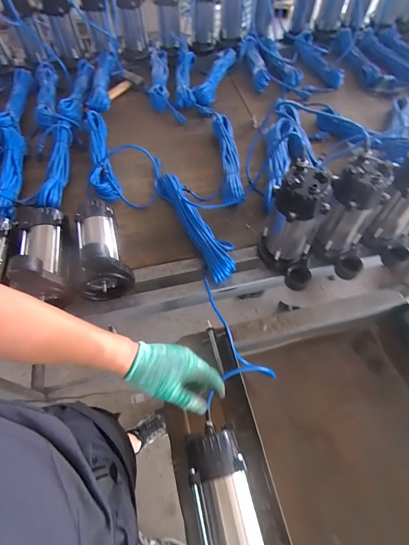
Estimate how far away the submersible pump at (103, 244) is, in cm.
66.8
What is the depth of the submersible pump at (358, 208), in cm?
63.2
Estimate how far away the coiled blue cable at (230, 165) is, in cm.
86.3
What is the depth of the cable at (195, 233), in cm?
76.3
